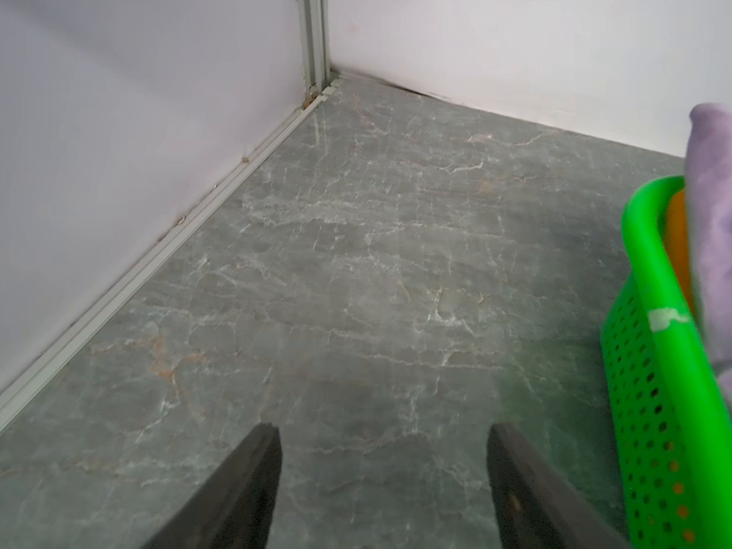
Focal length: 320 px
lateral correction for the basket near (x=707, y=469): right
